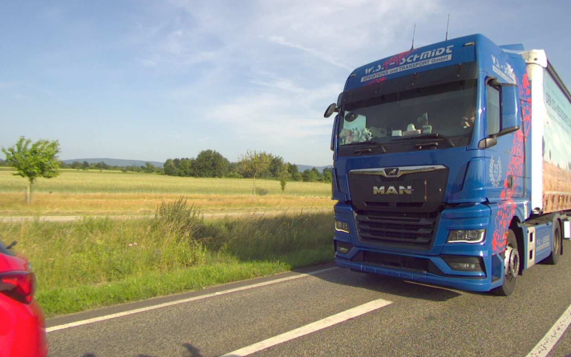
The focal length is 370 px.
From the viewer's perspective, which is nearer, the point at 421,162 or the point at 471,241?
the point at 471,241

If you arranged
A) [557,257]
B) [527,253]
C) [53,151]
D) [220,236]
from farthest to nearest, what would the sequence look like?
[53,151]
[220,236]
[557,257]
[527,253]

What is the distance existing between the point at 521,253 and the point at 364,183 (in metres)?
2.89

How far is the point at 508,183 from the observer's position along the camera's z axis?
5.32 meters

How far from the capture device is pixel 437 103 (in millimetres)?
7063

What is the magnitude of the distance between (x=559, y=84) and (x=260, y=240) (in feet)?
25.2

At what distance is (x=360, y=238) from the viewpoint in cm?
586

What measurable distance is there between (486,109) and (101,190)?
43.4 meters

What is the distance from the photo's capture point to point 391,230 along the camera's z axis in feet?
18.2

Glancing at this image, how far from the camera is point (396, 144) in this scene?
553cm

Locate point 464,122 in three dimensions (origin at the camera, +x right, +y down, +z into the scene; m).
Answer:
(2.58, -0.77, 5.45)

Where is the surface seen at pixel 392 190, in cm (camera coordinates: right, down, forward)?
(157, 17, 549)

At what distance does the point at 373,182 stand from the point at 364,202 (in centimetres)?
37

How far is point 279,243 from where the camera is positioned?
9.74 meters

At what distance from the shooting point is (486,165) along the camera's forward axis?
479 cm

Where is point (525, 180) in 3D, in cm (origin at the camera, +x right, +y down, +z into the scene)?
(385, 4, 608)

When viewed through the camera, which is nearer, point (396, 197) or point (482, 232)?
point (482, 232)

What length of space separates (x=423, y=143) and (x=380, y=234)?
1439mm

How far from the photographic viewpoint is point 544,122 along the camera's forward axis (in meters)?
6.79

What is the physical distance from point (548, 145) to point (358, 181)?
3861mm

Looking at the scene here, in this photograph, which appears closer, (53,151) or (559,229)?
(559,229)

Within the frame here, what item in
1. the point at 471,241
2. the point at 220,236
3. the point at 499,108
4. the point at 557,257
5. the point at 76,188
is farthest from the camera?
the point at 76,188

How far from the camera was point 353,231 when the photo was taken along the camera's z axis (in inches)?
235
